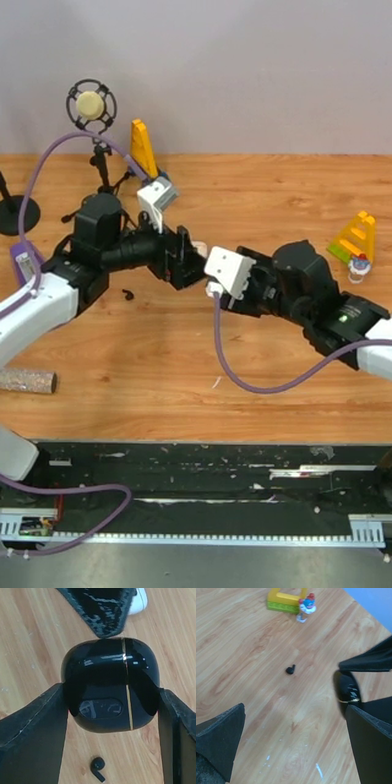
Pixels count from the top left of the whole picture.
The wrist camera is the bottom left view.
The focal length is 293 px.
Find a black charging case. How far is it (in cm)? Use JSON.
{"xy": [110, 672], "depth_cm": 12.3}
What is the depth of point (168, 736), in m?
0.102
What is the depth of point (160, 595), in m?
0.438
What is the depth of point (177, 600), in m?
0.457
